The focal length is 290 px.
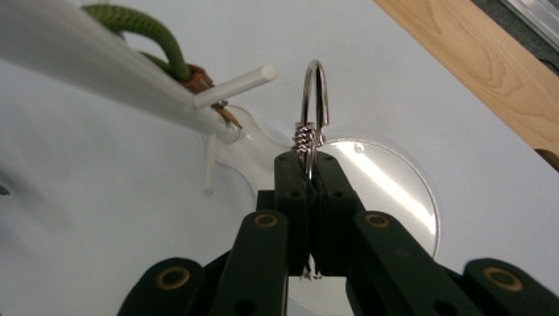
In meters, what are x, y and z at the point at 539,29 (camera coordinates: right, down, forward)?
(0.269, -0.132, 0.294)

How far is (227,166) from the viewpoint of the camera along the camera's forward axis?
0.288 meters

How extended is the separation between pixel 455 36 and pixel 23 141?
1.540 ft

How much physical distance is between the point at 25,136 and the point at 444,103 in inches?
16.97

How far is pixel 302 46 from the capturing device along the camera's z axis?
286 mm

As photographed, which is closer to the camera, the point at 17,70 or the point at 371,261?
the point at 371,261

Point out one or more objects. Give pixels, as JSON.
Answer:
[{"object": "silver hook", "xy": [314, 99]}]

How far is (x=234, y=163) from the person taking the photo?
0.277m

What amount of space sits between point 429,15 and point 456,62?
5.8 centimetres

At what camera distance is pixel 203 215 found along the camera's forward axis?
28.9 cm

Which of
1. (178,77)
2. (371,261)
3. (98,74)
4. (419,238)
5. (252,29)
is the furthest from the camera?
(252,29)

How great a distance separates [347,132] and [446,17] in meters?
0.165

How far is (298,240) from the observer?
81mm

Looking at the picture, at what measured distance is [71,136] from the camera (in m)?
0.298

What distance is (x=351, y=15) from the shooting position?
284mm

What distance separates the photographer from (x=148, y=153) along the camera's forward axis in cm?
29.3

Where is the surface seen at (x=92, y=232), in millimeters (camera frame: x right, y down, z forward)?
(-193, 78, 295)

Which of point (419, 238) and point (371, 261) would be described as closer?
point (371, 261)
